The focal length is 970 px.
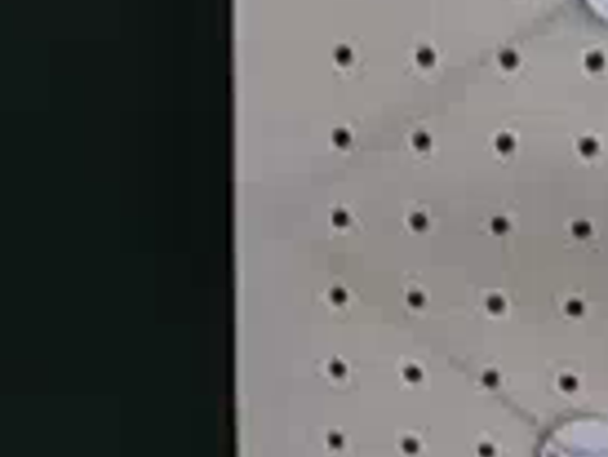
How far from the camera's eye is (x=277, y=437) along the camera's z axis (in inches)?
14.72

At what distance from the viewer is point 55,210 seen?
39.2 centimetres

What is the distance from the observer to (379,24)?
0.340m

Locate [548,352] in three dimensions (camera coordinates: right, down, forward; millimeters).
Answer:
(90, 46, 348)

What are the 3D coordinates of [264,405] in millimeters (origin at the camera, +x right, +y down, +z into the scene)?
(-15, 70, 373)

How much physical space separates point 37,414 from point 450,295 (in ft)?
0.606

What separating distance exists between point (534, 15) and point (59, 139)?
0.186m

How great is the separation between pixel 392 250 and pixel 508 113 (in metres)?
0.064

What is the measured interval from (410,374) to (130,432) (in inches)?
4.90

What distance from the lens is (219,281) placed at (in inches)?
15.15

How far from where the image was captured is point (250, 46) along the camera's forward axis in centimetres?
35.0

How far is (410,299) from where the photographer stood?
13.97 inches

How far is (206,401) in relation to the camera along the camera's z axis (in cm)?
39.6

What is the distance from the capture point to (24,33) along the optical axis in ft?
1.252

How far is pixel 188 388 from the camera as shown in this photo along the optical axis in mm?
396

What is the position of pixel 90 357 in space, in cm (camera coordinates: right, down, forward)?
(-8.7, 5.4, 40.1)

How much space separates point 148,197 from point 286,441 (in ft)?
0.360
